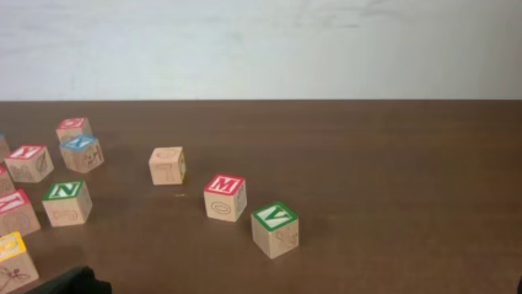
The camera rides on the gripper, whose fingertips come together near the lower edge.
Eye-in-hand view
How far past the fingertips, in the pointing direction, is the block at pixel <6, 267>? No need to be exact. ~16 cm
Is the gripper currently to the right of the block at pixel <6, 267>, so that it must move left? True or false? true
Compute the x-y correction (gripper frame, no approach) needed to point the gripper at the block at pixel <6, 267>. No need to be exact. 22 cm left / 14 cm down
